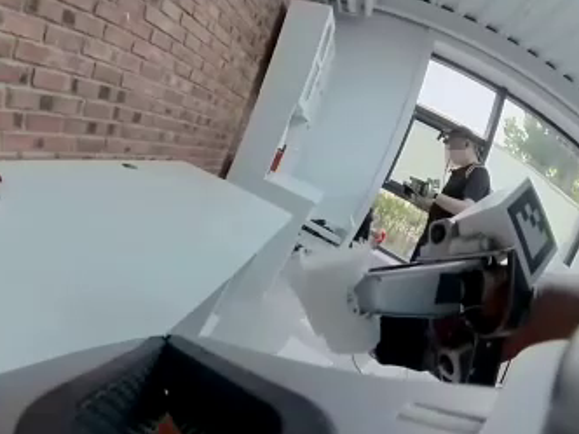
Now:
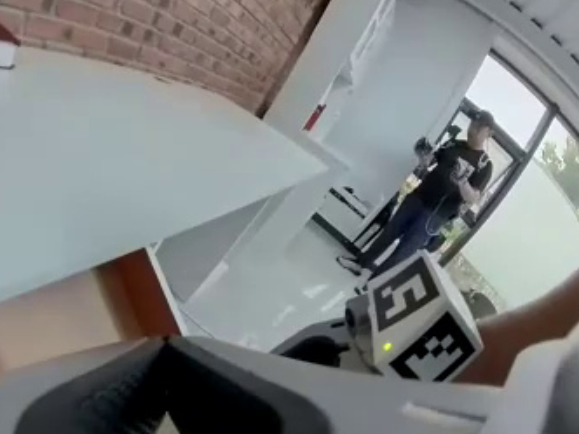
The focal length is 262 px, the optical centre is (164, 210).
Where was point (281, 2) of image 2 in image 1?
[228, 67]
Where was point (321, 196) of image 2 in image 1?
[296, 235]
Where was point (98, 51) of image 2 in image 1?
[68, 151]
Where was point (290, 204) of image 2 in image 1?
[268, 247]
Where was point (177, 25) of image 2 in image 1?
[135, 113]
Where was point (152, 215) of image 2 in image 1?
[130, 337]
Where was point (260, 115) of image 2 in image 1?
[226, 173]
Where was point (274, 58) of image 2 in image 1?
[230, 116]
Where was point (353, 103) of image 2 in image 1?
[311, 136]
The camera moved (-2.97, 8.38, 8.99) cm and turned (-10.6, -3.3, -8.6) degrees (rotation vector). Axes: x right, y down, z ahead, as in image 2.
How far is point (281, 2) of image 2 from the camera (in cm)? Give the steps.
In image 1: (228, 67)
Lens distortion: too large to triangulate
Depth ≈ 100.0 cm
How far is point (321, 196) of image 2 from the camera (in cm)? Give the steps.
In image 1: (296, 235)
Lens distortion: too large to triangulate
Depth ≈ 141.7 cm
